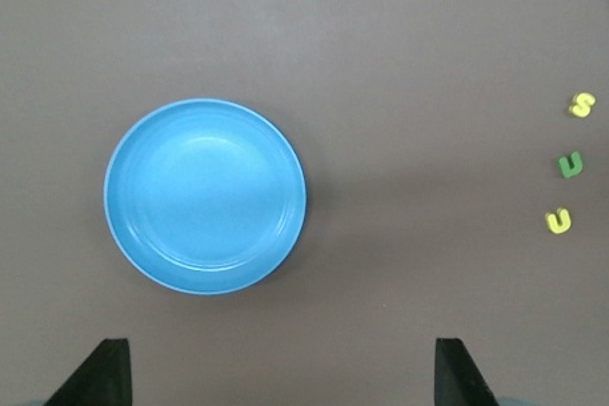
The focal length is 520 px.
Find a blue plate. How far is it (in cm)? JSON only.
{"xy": [204, 192], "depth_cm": 52.7}
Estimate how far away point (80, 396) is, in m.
0.118
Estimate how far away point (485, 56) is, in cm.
53.5
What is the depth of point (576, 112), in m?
0.544
